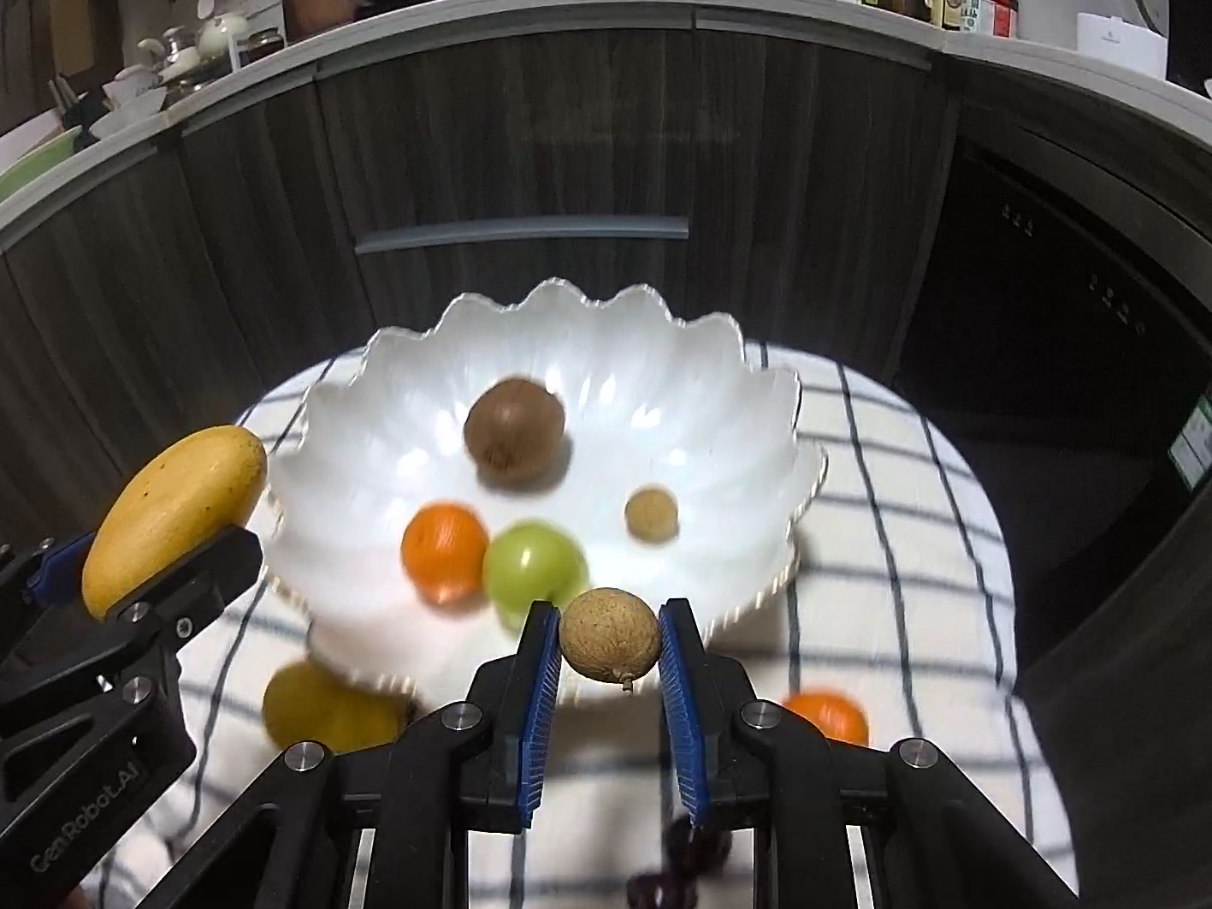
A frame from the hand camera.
Prompt: Does a band rising from the image's bottom edge touch the green round fruit near (534, 571) before it touches the brown kiwi?
Response: Yes.

Prompt: A robot computes the horizontal offset from the orange tangerine near (444, 552) to the small tan round fruit near (652, 515) in image pixels, with x increasing rightward. Is that offset positive or negative?
Response: Positive.

Prompt: If you cut the photo vertically between the orange tangerine near (444, 552) and the small tan round fruit near (652, 515), would the small tan round fruit near (652, 515) be on the right-hand piece?
Response: Yes.

Prompt: Would the white scalloped ceramic bowl near (395, 368) be on the right or left hand side of a person looking over the camera's shoulder?
Response: Left.

